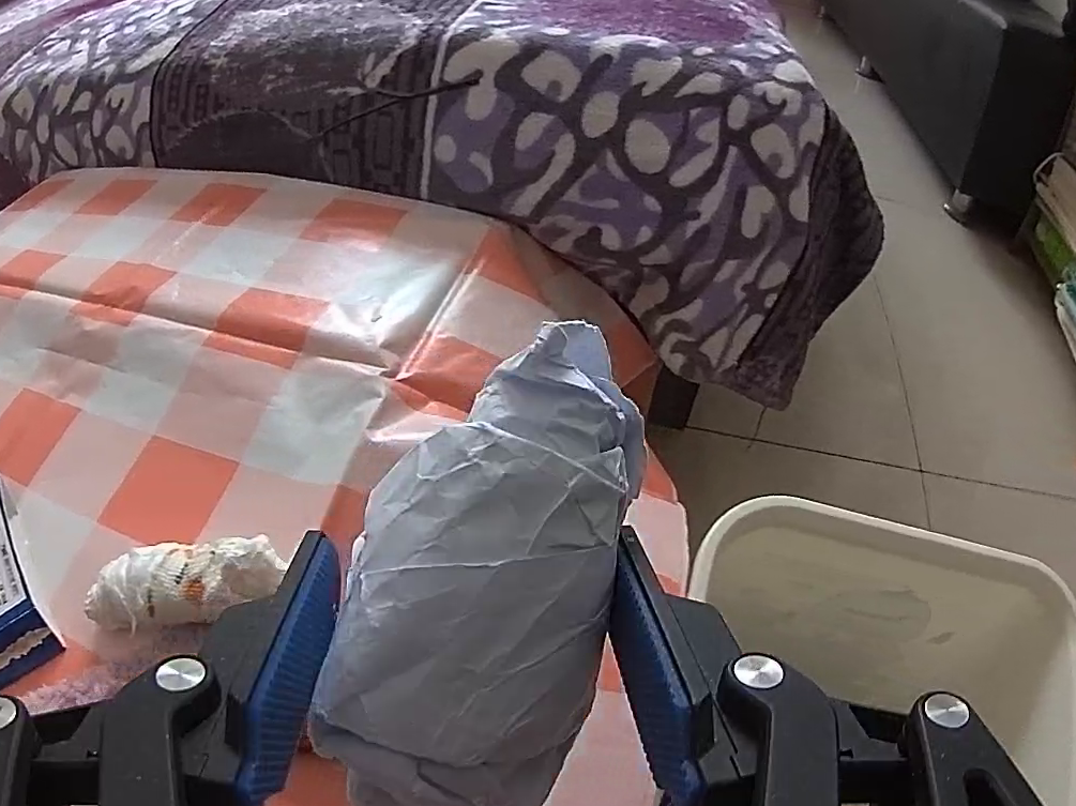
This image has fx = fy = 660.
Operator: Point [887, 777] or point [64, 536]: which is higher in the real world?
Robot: Point [887, 777].
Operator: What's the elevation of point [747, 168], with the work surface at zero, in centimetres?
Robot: 2.7 centimetres.
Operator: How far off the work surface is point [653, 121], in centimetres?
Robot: 4.0 centimetres.
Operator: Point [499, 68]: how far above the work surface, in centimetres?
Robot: 5.9 centimetres.
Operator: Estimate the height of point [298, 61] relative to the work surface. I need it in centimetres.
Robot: 6.2 centimetres.
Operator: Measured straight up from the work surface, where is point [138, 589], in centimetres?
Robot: 3.0 centimetres.
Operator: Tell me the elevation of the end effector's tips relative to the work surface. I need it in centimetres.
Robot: 11.9 centimetres.
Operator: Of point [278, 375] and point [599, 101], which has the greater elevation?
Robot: Point [599, 101].
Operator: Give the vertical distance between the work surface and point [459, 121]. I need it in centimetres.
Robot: 2.6 centimetres.
